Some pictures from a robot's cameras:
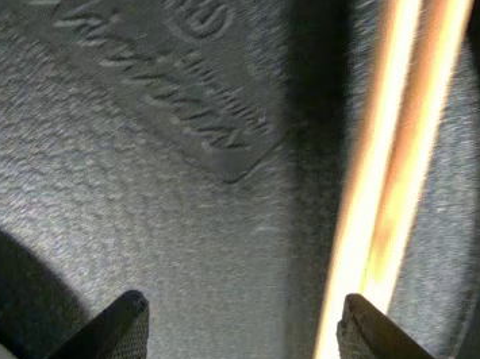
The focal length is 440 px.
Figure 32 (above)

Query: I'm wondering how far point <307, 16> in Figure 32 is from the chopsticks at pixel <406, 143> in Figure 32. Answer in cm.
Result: 3.7cm
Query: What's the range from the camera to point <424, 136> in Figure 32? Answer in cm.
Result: 10.1cm
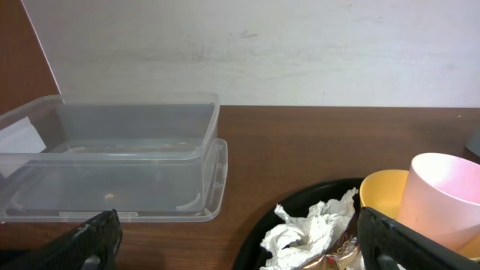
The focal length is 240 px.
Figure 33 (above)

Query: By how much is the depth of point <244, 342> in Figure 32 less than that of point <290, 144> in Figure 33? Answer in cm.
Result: 32.4cm
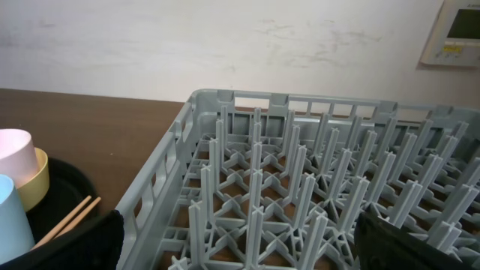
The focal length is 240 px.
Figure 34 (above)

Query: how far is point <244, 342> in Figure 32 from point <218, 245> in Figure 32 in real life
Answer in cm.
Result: 3.8cm
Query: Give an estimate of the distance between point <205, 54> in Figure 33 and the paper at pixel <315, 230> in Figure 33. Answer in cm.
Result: 47.1cm
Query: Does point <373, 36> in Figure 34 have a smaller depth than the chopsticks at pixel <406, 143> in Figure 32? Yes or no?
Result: no
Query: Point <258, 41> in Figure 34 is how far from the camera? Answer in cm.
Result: 55.6cm
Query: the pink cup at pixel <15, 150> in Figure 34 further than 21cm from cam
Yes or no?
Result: yes
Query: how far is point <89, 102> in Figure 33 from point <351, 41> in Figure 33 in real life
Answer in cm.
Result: 54.4cm
